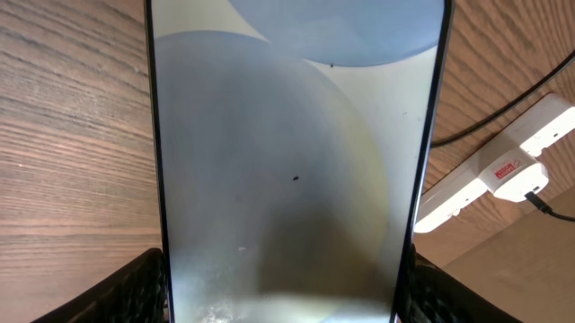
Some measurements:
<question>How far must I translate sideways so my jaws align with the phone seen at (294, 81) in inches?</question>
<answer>0.1 inches to the right</answer>
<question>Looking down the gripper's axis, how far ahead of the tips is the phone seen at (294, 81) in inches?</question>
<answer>about 0.2 inches</answer>
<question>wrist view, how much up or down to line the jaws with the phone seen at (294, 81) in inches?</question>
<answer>2.3 inches up</answer>
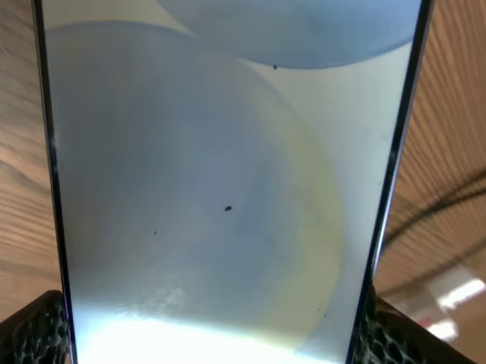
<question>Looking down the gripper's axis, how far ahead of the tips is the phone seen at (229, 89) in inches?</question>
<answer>about 0.2 inches</answer>
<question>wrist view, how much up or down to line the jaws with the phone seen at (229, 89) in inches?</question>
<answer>2.2 inches up</answer>
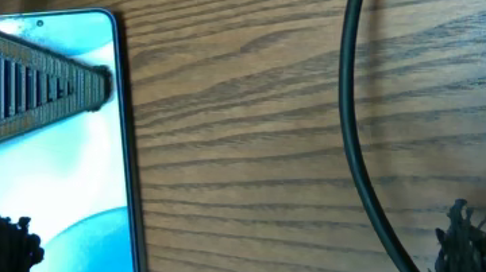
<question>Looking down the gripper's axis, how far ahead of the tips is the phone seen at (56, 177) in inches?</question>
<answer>about 4.2 inches</answer>
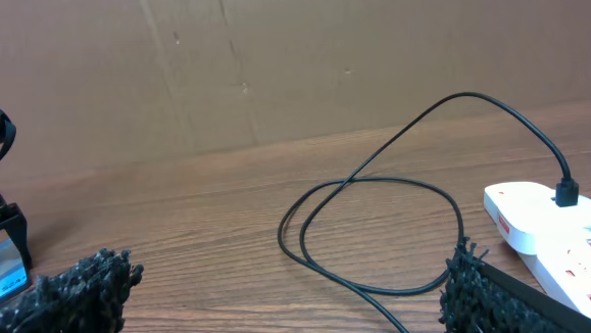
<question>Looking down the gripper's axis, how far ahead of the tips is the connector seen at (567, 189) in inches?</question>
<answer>about 6.2 inches</answer>
